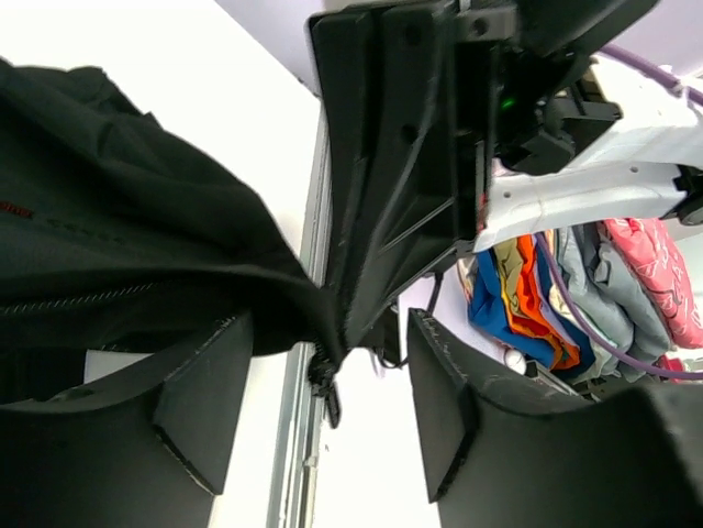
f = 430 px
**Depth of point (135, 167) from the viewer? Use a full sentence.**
In this image, the depth of point (135, 167) is roughly 12.4 inches.

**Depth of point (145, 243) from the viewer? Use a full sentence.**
In this image, the depth of point (145, 243) is roughly 12.4 inches.

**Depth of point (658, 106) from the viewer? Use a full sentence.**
In this image, the depth of point (658, 106) is roughly 11.6 inches.

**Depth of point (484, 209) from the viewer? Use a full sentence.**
In this image, the depth of point (484, 209) is roughly 7.9 inches.

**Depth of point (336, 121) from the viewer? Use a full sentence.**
In this image, the depth of point (336, 121) is roughly 6.7 inches.

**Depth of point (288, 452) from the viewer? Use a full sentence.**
In this image, the depth of point (288, 452) is roughly 13.8 inches.

